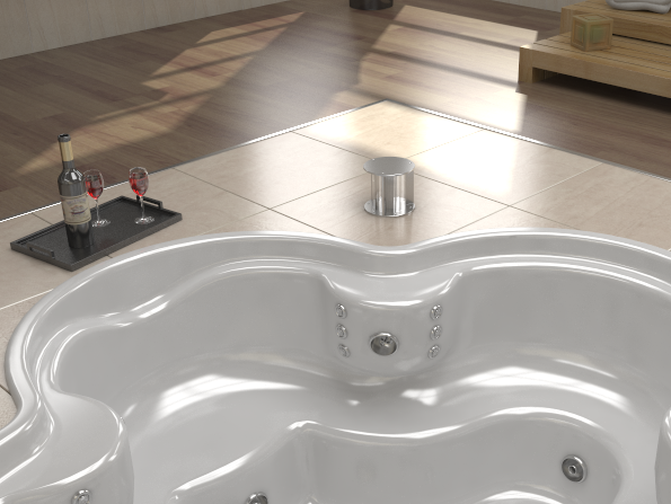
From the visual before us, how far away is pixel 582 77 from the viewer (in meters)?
3.86

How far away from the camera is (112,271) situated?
2617 mm

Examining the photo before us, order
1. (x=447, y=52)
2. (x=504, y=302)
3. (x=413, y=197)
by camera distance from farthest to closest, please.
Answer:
(x=447, y=52), (x=413, y=197), (x=504, y=302)

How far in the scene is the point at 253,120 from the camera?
3727 millimetres

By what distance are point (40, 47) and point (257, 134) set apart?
1.65m

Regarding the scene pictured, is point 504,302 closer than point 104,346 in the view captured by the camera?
No

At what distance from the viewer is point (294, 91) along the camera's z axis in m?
4.04

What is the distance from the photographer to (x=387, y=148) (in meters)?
3.41

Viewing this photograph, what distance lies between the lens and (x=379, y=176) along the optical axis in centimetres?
287

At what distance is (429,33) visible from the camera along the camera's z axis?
15.9 ft

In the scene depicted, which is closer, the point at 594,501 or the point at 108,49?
the point at 594,501

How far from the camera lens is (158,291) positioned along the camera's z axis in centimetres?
273

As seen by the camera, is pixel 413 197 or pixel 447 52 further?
pixel 447 52

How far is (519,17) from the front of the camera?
512 cm

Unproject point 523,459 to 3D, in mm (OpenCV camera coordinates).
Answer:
(518, 571, 2711)

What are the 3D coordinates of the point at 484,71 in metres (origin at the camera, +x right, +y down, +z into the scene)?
(0.63, -0.76, 4.23)

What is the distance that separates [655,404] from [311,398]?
0.93 meters

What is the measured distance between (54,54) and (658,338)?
10.4 feet

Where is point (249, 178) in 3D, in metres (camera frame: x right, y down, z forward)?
(-0.27, -0.23, 3.20)

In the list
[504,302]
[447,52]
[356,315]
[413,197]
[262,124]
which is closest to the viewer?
[356,315]

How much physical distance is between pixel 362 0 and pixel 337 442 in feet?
10.7

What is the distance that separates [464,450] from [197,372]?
0.77 m

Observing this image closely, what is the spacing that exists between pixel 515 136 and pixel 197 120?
3.84ft
